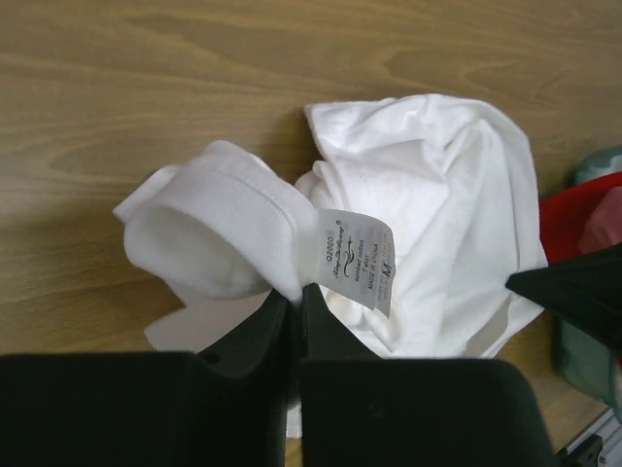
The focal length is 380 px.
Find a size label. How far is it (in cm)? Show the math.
Position in the image: (357, 250)
Endpoints: (354, 301), (357, 213)
Size in pixels = √((357 − 354)² + (301 − 213)²) = 88 px
Real size ≈ 2.9 cm
Distance from the camera = focal length × real size / size in pixels = 380 × 2.9 / 88 = 12.5 cm
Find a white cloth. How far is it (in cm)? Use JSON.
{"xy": [437, 165], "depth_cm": 26.1}
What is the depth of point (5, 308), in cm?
17.9
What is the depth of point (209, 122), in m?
0.230
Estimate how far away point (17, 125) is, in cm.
17.9
